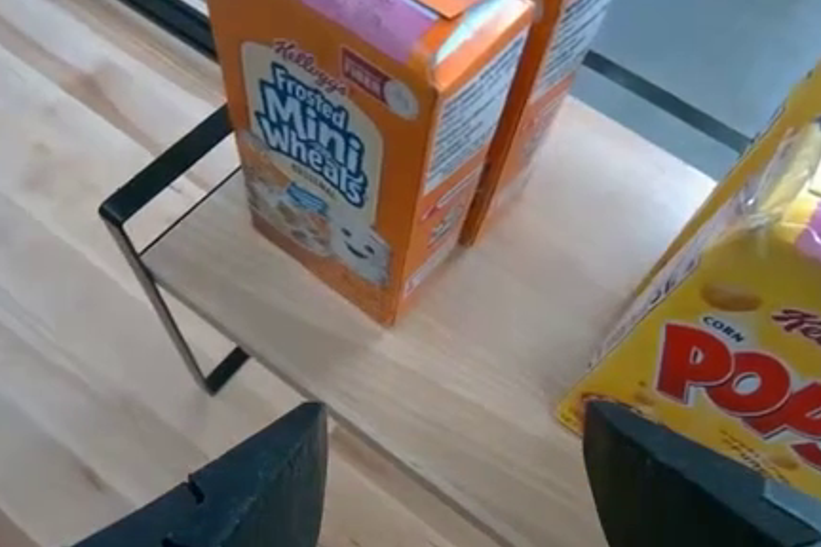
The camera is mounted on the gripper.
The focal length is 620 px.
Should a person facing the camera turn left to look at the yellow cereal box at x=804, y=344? Yes.
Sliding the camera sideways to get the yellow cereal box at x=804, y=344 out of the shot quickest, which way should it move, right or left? Left.
